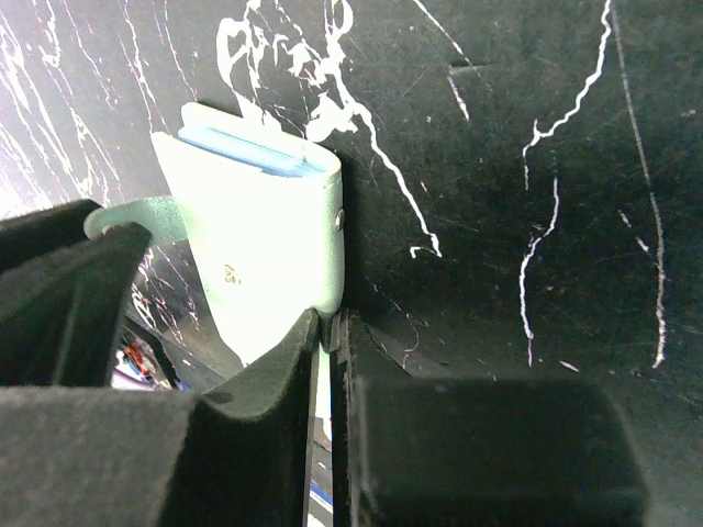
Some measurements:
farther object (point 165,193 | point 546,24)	point 165,193
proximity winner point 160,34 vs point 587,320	point 587,320
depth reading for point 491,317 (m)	0.117
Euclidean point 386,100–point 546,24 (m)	0.038
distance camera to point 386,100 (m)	0.102
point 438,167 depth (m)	0.103
